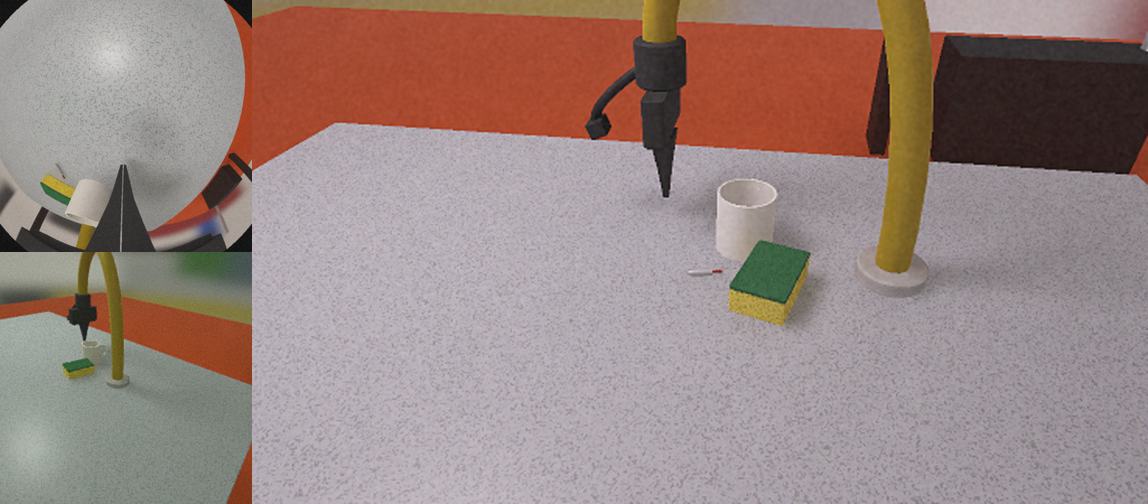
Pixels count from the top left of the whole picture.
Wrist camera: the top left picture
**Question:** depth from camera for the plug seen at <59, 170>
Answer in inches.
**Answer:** 6.5 in

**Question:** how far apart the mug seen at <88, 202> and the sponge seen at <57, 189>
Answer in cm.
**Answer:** 11.4 cm

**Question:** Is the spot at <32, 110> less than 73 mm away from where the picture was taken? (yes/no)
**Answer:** No

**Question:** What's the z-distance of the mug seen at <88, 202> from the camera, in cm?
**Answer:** 12.6 cm

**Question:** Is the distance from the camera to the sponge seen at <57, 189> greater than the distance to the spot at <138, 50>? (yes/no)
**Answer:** Yes

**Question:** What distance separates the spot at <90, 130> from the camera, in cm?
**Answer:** 13.5 cm

